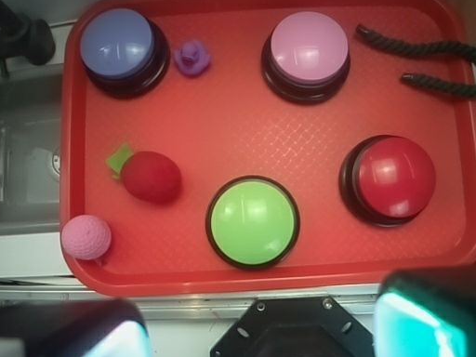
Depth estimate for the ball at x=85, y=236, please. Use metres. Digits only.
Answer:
0.263
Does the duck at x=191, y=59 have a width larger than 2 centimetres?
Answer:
yep
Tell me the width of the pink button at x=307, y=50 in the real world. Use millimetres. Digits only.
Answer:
75
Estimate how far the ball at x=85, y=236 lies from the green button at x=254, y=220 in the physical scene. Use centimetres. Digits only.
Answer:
14.8
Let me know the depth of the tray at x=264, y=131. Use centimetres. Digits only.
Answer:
30.9
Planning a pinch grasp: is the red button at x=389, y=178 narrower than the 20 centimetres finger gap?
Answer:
yep
